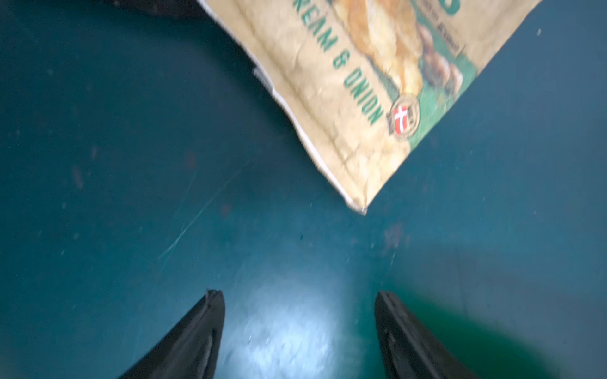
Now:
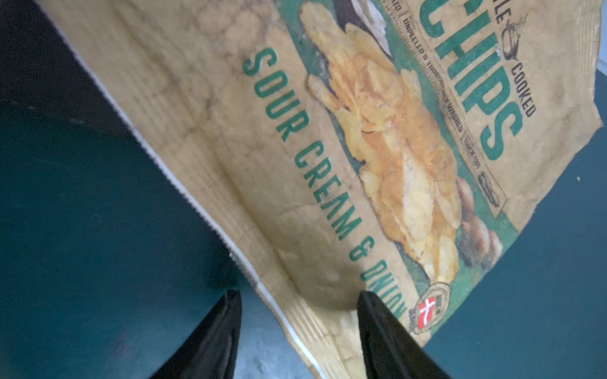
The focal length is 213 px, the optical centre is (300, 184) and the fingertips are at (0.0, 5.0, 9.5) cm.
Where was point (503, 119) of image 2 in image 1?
out of view
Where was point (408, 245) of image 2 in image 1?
[378, 60]
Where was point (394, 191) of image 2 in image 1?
[360, 19]
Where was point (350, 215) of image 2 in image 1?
[329, 34]
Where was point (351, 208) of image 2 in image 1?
[329, 28]
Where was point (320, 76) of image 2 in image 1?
out of view
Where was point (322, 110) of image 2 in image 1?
out of view
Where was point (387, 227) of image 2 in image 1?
[358, 44]
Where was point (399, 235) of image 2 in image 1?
[368, 51]
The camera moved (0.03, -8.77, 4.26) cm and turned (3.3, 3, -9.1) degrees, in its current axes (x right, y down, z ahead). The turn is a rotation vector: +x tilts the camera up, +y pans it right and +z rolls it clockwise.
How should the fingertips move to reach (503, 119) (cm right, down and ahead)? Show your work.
In image 1: out of view, so can't triangulate
Depth by eye: about 12.2 cm
Right of the camera: about 11.7 cm
Down from the camera: about -3.5 cm
Offset = (right, down, depth) - fingertips = (11.7, -3.5, 12.2) - (0.0, 5.0, 9.5) = (11.7, -8.5, 2.7) cm
Between the fingers? no
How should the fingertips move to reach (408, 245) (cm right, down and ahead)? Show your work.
In image 1: (378, 60)
Lens distortion: small, but non-square pixels can throw off triangulation
Depth by eye: about 9.9 cm
Right of the camera = (x - centre x) * depth / focal length = (408 - 300) * 9.9 / 213 = 5.0 cm
Down from the camera = (y - centre y) * depth / focal length = (245 - 184) * 9.9 / 213 = 2.8 cm
Offset = (right, down, depth) - fingertips = (5.0, 2.8, 9.9) - (0.0, 5.0, 9.5) = (5.0, -2.2, 0.4) cm
Between the fingers? no
